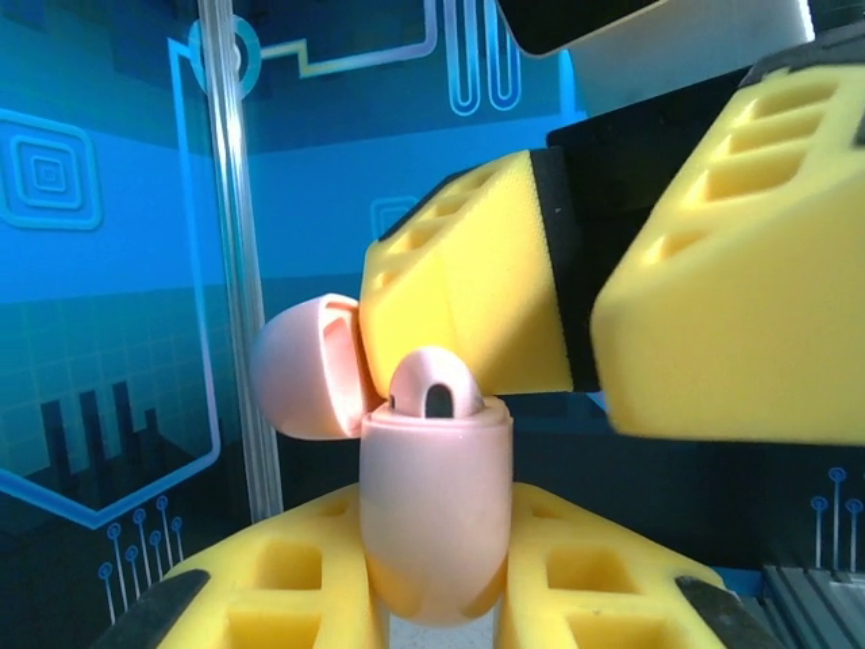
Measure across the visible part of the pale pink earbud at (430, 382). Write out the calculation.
Real size ≈ 1.2 cm
Opposite edges: (390, 381), (478, 384)
Size in pixels = √((478 - 390)² + (384 - 381)²) = 88 px
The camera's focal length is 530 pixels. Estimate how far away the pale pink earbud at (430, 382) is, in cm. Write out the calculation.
Distance from the camera = focal length · real size / size in pixels = 530 · 1.2 / 88 = 7.2 cm
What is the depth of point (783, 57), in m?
0.090
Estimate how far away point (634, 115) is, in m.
0.119
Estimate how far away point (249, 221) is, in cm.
81.0
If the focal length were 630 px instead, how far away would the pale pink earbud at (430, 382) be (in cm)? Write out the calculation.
Distance from the camera = focal length · real size / size in pixels = 630 · 1.2 / 88 = 8.6 cm
